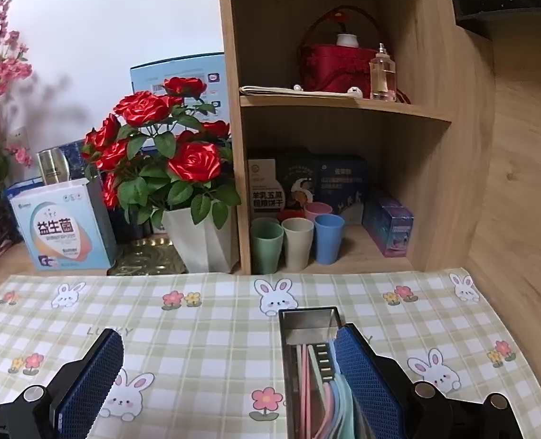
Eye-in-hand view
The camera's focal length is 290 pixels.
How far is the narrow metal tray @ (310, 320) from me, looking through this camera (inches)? Somewhere near 17.9 inches.
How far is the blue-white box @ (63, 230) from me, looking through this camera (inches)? Somewhere near 23.9 inches.
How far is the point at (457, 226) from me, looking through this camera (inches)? Somewhere near 22.2 inches.
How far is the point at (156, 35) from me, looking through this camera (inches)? Somewhere near 26.8 inches.
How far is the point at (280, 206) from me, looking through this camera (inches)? Somewhere near 29.6 inches.
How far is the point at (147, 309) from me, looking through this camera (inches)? Somewhere near 19.5 inches.
